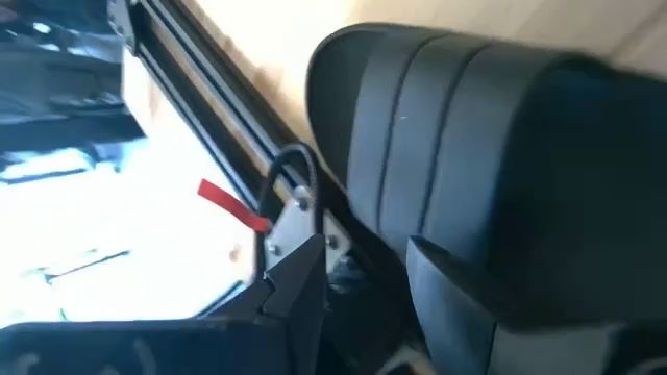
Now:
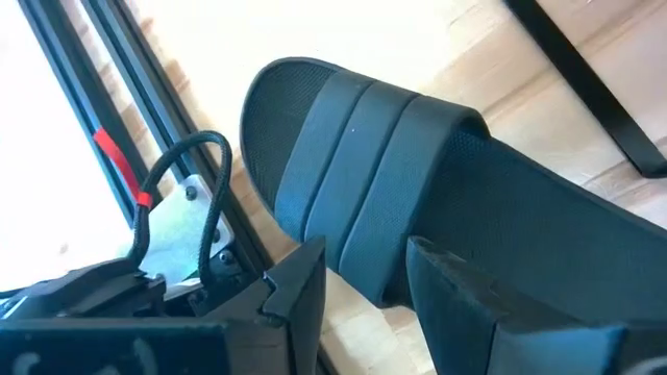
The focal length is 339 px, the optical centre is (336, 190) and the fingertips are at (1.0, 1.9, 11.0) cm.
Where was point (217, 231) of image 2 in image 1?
[331, 239]
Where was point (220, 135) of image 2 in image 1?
[305, 145]
